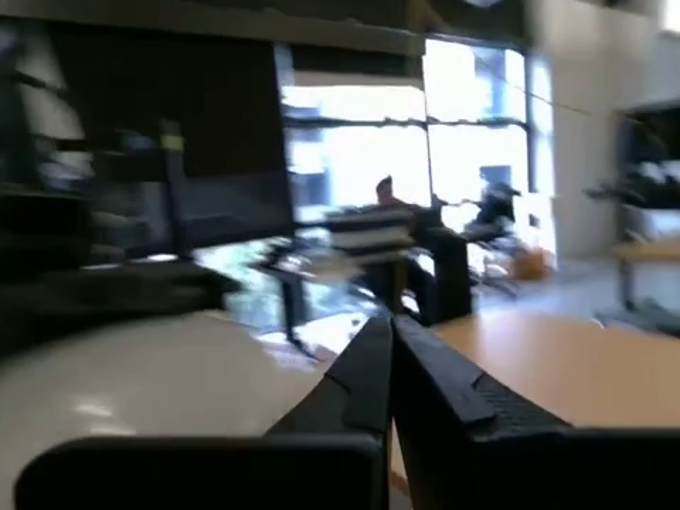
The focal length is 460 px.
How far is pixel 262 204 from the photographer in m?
3.198

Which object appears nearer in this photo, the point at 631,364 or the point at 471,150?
the point at 631,364

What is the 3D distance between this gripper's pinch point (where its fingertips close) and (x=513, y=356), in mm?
916

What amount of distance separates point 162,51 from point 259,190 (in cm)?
102.4

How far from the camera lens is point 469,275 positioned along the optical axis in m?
1.291

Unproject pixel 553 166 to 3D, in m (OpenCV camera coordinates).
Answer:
(1.906, -0.791, 4.064)

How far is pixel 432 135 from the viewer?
382.0 cm

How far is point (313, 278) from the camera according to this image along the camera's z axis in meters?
2.128

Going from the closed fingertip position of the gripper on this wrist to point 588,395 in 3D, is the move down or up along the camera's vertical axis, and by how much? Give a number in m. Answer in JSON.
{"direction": "down", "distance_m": 0.213}

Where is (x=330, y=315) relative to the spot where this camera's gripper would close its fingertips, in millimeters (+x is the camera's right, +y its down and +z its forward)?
(-76, 414, 3203)

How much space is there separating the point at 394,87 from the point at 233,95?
1307mm

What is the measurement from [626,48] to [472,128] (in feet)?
5.335

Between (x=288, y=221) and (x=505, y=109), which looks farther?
(x=505, y=109)

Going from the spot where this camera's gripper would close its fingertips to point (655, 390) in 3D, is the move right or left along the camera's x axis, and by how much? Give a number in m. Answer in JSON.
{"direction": "right", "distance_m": 0.504}

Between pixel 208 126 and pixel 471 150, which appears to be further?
pixel 471 150

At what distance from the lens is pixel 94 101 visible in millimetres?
2628

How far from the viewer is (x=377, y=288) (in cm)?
266.1

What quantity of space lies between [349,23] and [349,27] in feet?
0.095

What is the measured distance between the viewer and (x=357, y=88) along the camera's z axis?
11.404 ft

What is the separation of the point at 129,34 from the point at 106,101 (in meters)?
0.420

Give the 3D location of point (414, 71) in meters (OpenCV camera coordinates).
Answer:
(0.599, -1.472, 3.679)

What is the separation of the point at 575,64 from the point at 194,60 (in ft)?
10.611

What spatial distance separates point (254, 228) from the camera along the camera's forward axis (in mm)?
3193

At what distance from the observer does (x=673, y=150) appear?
2.626 meters

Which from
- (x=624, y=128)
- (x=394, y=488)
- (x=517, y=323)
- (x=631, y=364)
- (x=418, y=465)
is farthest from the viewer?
(x=624, y=128)

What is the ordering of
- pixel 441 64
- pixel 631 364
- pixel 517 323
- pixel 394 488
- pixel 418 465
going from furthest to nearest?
pixel 441 64, pixel 517 323, pixel 631 364, pixel 394 488, pixel 418 465

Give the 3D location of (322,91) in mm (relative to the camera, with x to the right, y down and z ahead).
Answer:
(-126, -1187, 3339)
